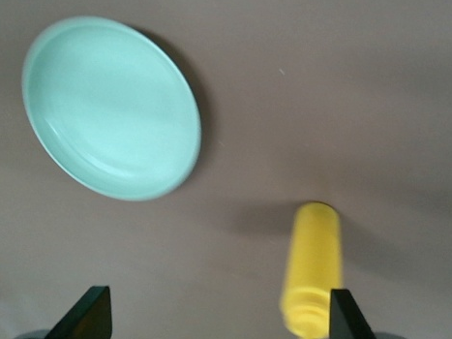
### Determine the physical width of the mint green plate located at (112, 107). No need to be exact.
0.20 metres

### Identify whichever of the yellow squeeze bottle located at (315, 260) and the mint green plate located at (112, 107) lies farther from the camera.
the mint green plate

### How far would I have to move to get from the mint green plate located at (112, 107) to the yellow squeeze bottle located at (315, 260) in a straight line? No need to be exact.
0.27 metres

